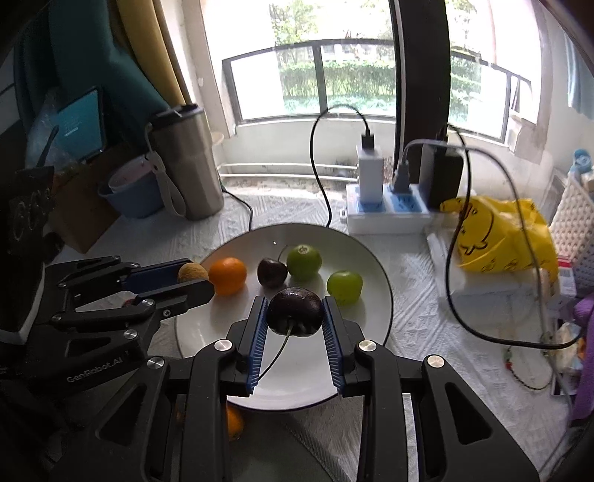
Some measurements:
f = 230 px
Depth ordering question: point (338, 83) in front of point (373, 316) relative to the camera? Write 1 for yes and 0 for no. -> 0
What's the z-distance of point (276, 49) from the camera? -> 1.279 m or so.
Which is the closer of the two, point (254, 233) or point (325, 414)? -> Point (325, 414).
